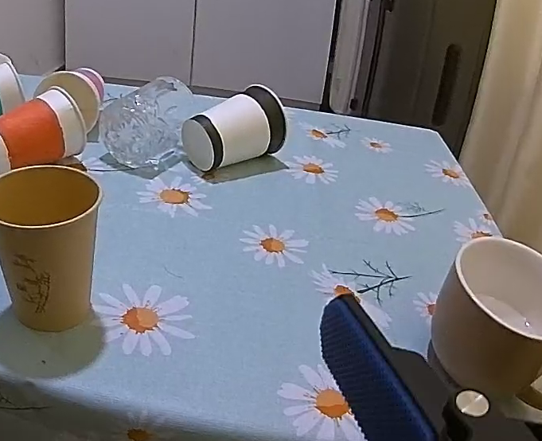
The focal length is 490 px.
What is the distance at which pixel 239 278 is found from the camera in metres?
0.356

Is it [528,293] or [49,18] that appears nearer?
[528,293]

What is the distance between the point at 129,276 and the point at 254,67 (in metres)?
1.515

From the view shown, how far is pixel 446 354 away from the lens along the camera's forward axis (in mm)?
294

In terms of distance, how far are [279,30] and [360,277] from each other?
1453 mm

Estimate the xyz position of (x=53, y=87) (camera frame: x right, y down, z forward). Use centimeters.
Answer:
(-22.6, -14.1, 46.5)

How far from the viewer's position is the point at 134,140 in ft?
1.489

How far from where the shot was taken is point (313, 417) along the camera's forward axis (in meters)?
0.265

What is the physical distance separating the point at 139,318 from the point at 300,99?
158.9 centimetres

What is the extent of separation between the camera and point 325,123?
641 mm

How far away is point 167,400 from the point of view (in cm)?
25.6

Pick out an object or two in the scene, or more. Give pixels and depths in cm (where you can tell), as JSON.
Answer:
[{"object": "black-banded white cup", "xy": [235, 126], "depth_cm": 46.3}, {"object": "tan mug", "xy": [504, 319]}, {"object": "brown paper cup", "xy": [44, 247], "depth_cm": 23.4}, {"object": "orange-banded cup", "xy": [30, 138], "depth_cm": 39.0}, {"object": "clear glass", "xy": [144, 122]}]

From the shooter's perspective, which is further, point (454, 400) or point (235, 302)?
point (235, 302)

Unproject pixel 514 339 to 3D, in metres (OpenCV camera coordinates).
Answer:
(0.144, 0.068, 0.250)

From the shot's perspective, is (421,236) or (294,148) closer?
(421,236)

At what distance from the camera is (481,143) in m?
1.263

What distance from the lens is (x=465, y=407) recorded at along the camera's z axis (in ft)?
0.261

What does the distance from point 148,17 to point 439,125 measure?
42.39 inches
